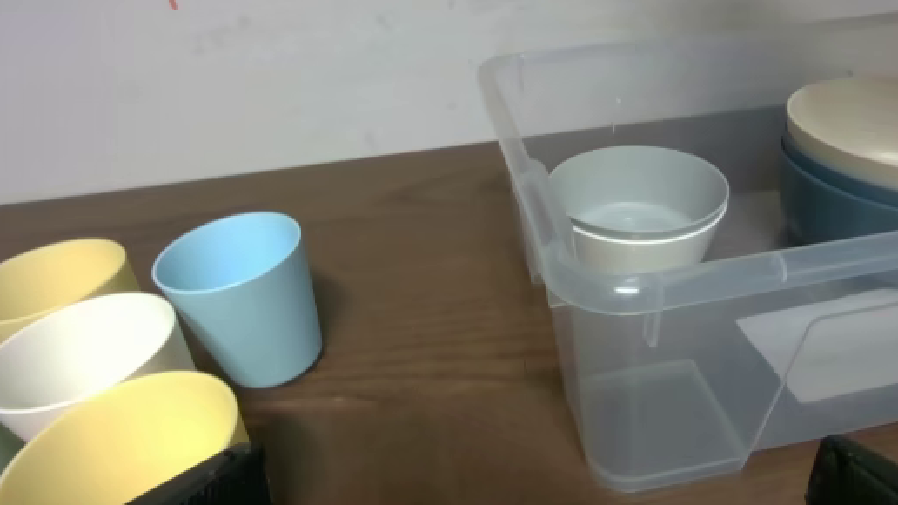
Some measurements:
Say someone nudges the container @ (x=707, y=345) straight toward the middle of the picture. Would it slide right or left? left
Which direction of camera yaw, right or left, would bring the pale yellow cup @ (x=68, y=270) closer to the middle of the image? left
